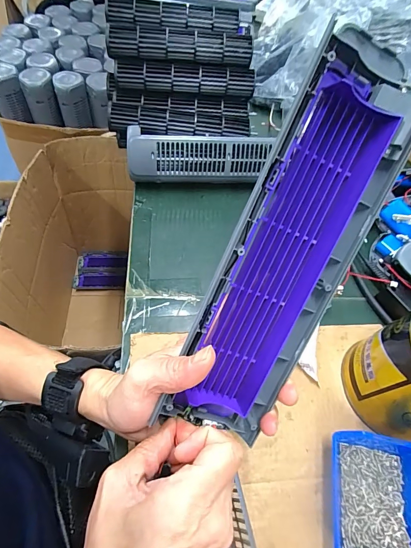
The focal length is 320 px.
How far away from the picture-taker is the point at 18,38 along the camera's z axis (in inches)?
32.27

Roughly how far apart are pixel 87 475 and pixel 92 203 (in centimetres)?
88.3

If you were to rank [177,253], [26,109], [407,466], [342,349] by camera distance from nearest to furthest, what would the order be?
[407,466], [342,349], [177,253], [26,109]

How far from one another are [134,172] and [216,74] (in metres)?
0.208

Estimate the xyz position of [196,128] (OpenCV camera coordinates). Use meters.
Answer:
(-0.016, -0.229, 0.503)

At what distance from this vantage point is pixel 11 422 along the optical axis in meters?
0.364

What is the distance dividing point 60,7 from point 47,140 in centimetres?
41.9

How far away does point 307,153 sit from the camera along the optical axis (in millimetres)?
213

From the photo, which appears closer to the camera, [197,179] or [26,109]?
[197,179]

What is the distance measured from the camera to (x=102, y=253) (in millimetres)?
1169

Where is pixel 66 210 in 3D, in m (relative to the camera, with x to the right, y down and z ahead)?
(-0.448, -0.205, 1.003)

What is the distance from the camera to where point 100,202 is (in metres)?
1.001

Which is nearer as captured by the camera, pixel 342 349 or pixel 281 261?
pixel 281 261

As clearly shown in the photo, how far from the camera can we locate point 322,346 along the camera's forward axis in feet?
1.340

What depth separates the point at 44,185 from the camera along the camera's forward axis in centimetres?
83.7

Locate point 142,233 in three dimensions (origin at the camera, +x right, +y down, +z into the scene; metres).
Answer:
(-0.094, -0.061, 0.469)

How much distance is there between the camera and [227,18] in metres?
0.534

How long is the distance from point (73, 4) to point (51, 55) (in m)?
0.292

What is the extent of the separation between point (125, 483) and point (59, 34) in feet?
3.568

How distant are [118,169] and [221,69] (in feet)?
1.645

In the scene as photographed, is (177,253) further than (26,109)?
No

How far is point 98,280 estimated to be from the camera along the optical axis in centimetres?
112.2

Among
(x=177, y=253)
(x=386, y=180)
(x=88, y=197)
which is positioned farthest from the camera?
(x=88, y=197)
